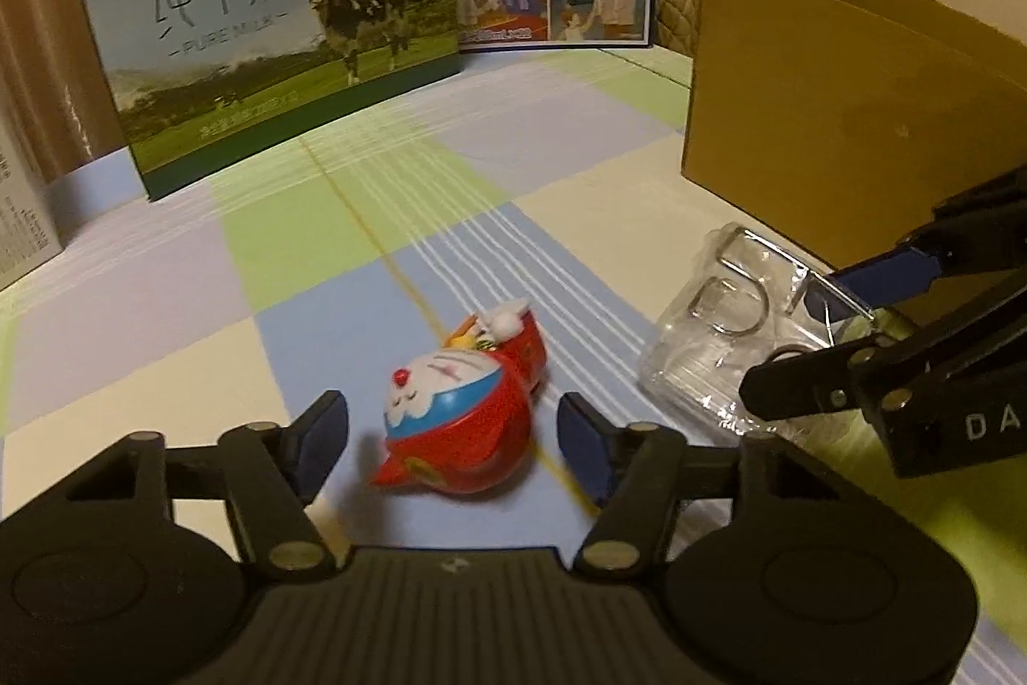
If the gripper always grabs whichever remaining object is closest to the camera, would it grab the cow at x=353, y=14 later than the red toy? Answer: Yes
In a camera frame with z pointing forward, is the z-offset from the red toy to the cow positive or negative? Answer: Positive
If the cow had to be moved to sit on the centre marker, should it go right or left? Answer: Right
